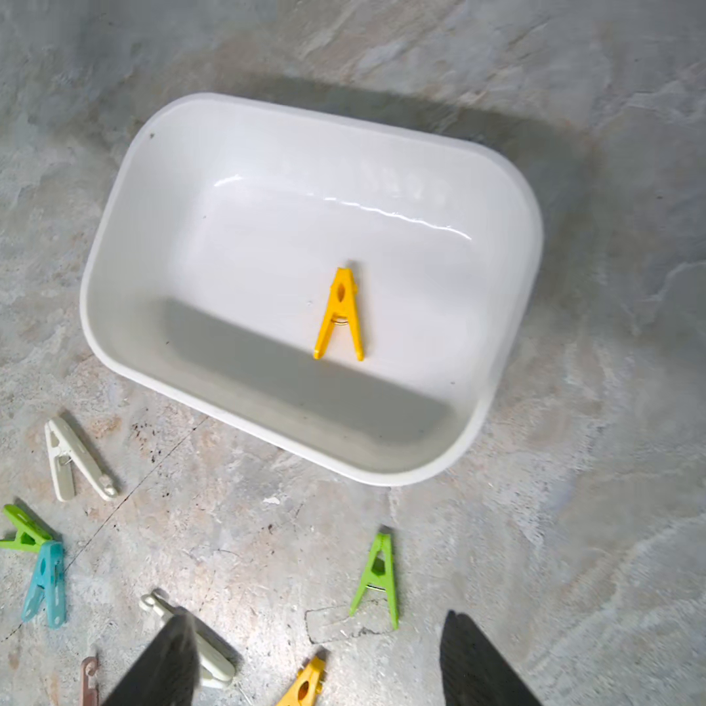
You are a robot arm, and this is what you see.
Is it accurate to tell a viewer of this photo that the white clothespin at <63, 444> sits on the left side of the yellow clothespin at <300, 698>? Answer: yes
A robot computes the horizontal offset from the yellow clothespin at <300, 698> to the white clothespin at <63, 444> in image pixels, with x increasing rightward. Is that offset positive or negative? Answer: negative
